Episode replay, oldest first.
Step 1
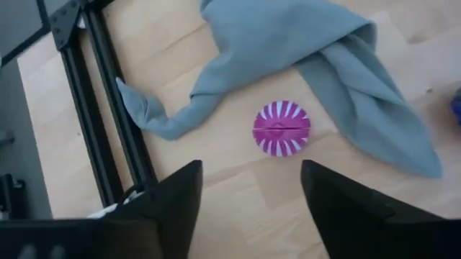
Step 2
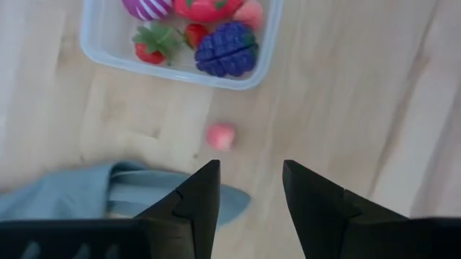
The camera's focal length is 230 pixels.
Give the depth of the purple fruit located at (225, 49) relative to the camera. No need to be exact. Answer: roughly 20 cm
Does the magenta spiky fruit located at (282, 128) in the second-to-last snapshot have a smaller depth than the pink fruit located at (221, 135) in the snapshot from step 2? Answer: yes
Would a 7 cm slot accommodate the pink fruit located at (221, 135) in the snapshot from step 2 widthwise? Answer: yes
